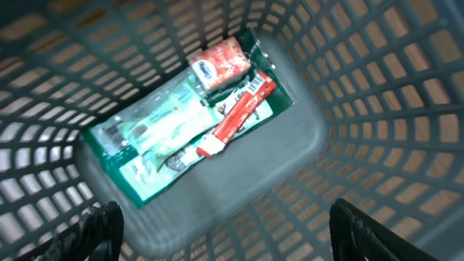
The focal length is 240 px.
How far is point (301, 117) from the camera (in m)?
0.383
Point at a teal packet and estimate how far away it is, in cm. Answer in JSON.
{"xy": [143, 170], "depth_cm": 34.7}
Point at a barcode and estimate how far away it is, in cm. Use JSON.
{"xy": [112, 131], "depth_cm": 34.1}
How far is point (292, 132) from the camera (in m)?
0.382
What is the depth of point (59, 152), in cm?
31.2
